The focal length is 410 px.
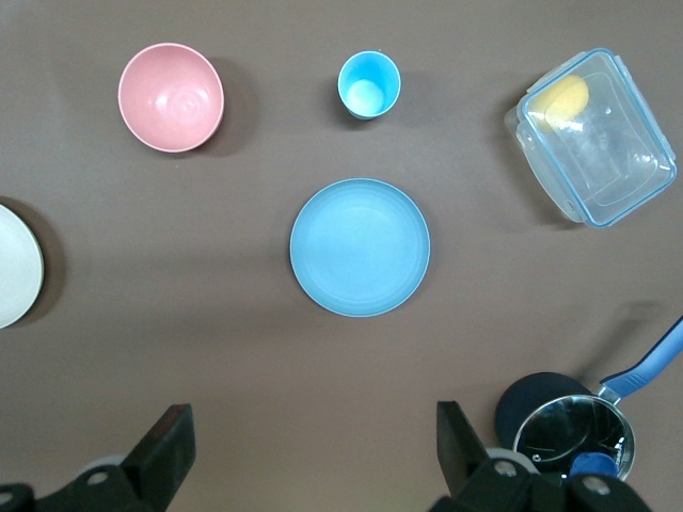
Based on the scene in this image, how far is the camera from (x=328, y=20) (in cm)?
55.7

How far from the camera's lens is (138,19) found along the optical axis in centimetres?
55.6

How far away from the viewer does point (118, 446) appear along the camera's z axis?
65.1 centimetres

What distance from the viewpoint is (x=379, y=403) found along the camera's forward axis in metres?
0.64

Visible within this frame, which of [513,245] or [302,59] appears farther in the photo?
[513,245]

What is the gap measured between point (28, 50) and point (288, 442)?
0.68 meters

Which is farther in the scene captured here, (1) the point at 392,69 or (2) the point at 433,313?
(2) the point at 433,313

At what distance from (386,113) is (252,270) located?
0.30m

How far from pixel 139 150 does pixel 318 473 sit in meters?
0.56

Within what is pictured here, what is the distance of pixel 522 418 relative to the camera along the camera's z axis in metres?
0.57

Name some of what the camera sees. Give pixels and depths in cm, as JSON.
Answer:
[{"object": "blue plate", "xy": [360, 248], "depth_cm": 60.0}]

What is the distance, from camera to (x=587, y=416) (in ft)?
1.86

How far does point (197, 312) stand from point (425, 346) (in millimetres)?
347

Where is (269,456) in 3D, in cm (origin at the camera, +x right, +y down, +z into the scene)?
(-11.9, 31.6, 65.5)

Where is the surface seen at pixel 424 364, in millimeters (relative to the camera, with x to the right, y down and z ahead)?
(123, 164, 633)

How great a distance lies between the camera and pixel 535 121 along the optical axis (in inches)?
20.51

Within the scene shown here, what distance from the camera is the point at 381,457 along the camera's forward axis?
0.66 metres
